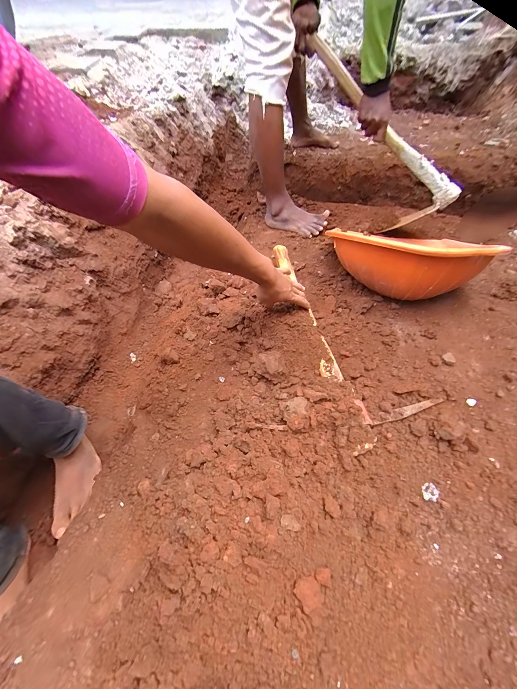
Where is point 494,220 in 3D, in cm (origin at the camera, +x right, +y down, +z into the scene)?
(95.5, -50.1, 102.7)

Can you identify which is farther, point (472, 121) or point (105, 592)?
point (472, 121)

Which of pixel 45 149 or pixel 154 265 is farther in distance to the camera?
pixel 154 265

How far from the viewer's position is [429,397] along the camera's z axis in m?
0.536

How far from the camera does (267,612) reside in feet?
1.051

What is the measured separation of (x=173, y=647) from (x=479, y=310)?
0.918 metres

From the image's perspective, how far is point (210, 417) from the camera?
52.1 cm

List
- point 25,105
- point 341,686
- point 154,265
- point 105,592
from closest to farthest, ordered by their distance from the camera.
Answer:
point 25,105 < point 341,686 < point 105,592 < point 154,265

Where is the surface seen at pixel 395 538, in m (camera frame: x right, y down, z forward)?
(0.222, 0.313, 0.410)

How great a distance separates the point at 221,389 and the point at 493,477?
52.8cm

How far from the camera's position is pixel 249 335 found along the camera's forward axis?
610mm

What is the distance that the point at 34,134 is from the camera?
183 mm

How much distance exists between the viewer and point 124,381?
0.792 m

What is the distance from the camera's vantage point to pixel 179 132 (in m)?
1.284

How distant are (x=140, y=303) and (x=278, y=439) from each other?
73.7 cm

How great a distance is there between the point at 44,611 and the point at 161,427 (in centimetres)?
27.5

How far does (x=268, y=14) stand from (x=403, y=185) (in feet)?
2.860

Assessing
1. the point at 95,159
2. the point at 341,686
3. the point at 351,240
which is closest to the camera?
the point at 95,159

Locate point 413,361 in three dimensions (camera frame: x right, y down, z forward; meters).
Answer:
(0.363, 0.041, 0.596)

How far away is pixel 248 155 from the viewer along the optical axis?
154.4 centimetres

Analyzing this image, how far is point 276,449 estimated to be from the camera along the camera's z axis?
44.7 centimetres

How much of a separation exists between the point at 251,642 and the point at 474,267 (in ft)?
2.515

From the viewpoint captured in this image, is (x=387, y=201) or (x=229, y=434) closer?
(x=229, y=434)
